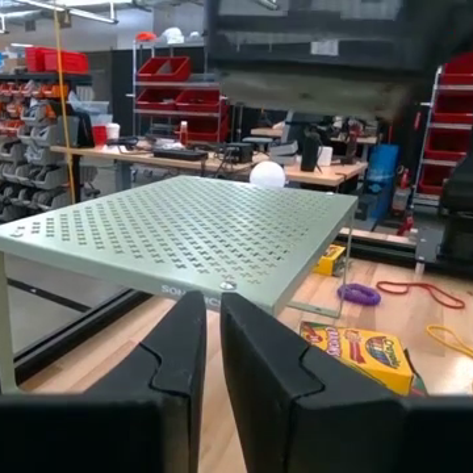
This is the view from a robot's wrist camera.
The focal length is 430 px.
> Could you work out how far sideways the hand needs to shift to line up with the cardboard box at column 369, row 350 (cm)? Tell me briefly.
It comes to 17.7 cm to the right.
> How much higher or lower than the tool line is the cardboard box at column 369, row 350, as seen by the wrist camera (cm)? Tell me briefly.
A correction of 18.5 cm down.
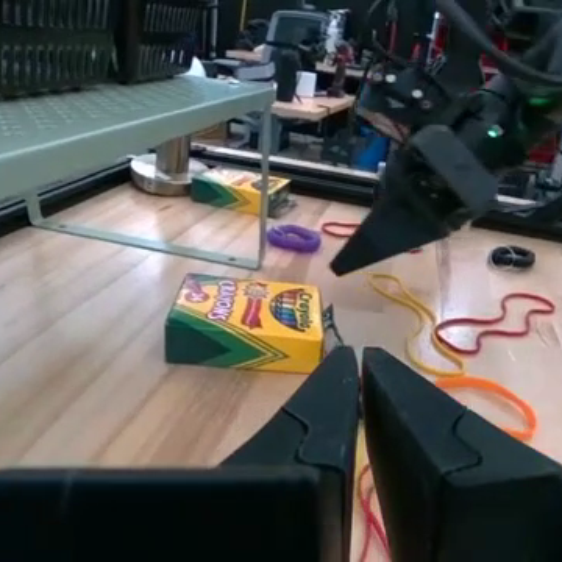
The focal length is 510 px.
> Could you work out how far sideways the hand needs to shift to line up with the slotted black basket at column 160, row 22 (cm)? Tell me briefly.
It comes to 10.8 cm to the left.
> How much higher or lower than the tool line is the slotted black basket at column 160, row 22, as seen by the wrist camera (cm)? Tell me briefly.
A correction of 10.3 cm up.
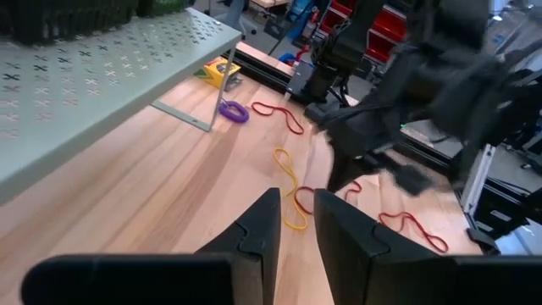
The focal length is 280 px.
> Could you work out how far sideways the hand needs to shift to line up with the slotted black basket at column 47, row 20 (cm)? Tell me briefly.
It comes to 13.8 cm to the left.
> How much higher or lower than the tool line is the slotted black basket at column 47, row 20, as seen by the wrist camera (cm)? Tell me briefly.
A correction of 7.4 cm up.
